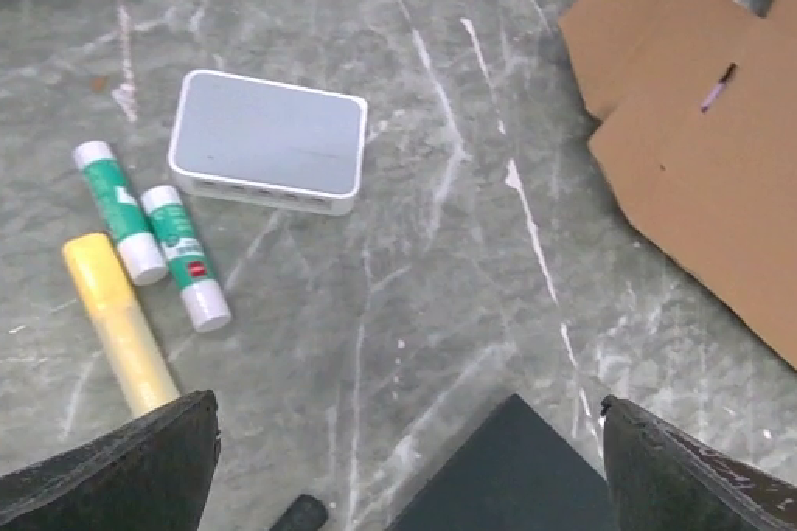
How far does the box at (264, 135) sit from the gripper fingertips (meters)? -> 0.276
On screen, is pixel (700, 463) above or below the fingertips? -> below
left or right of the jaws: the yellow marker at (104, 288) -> left
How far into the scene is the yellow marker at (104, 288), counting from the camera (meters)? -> 0.336
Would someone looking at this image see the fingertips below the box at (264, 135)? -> yes
